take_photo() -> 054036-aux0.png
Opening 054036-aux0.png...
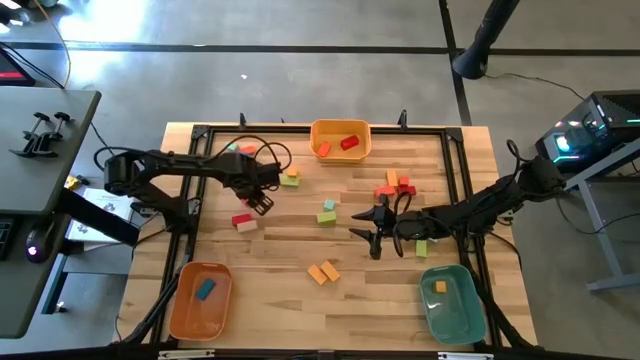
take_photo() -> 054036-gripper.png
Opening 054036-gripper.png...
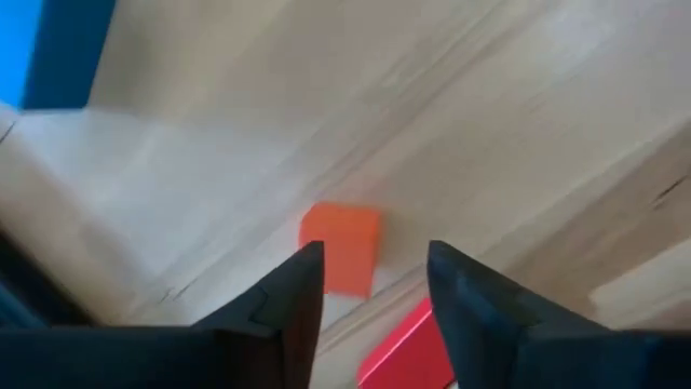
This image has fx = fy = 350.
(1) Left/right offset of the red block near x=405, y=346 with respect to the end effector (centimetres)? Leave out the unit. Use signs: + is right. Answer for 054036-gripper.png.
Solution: 1.8
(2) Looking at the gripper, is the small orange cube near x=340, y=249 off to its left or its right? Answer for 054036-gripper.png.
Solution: left
